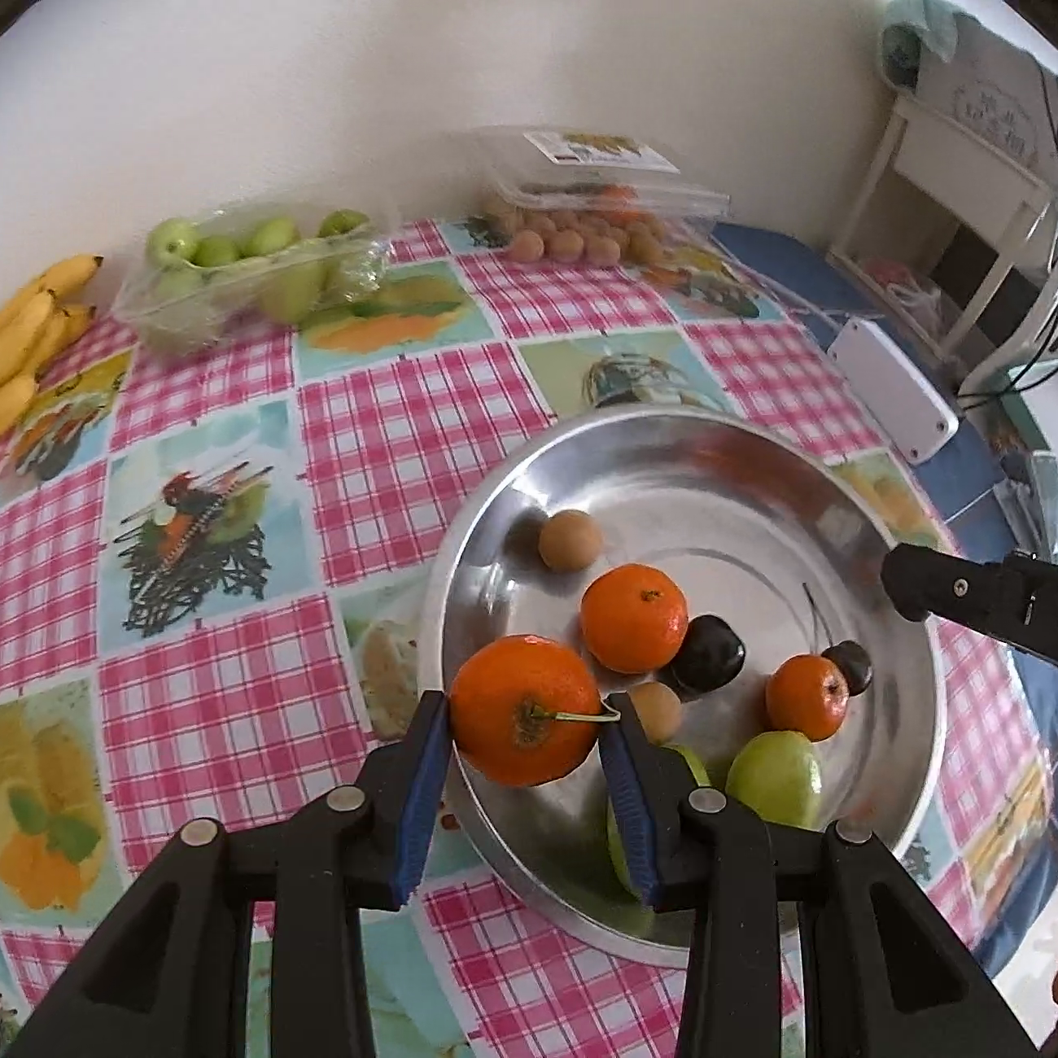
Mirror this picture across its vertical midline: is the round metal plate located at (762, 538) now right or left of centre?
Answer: left
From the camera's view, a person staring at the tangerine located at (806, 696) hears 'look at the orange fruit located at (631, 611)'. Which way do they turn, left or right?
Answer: left
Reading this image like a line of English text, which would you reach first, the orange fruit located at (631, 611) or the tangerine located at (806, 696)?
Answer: the orange fruit
